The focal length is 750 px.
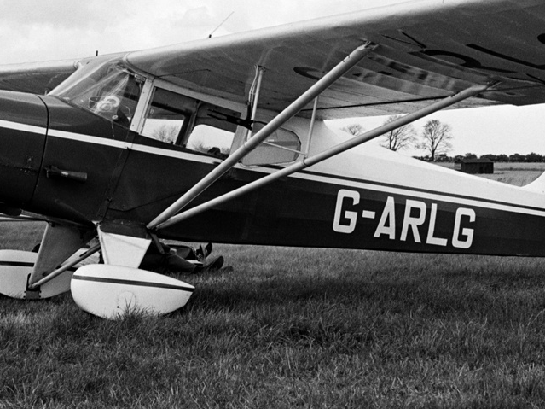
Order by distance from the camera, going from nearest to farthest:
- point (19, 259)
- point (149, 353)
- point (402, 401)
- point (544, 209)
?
point (402, 401) → point (149, 353) → point (19, 259) → point (544, 209)

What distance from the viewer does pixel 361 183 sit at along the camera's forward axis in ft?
22.6

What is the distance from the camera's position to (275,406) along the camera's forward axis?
3372 millimetres

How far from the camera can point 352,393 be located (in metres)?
3.56

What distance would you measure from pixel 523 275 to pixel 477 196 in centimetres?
113

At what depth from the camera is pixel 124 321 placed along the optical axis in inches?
195

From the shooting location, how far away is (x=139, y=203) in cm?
608

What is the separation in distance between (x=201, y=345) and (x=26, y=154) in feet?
6.84

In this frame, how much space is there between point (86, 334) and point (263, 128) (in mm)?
1933

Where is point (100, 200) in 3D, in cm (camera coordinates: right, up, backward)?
(-132, 4, -592)

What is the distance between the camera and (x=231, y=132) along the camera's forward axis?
256 inches

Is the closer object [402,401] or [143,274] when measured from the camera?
[402,401]

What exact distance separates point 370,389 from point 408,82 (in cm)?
318

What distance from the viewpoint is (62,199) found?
18.9 ft

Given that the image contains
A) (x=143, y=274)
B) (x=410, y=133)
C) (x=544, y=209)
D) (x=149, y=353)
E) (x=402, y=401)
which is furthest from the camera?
(x=410, y=133)

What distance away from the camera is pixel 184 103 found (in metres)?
6.33

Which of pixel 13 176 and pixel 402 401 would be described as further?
pixel 13 176

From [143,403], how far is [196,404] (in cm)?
25

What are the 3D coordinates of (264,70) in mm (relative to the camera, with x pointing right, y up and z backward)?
(-59, 1071, -6004)

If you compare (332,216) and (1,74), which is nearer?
(332,216)

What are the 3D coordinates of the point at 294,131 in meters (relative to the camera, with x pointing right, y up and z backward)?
(0.20, 0.64, -6.67)

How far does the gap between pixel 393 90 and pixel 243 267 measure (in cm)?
322

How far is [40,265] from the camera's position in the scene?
250 inches
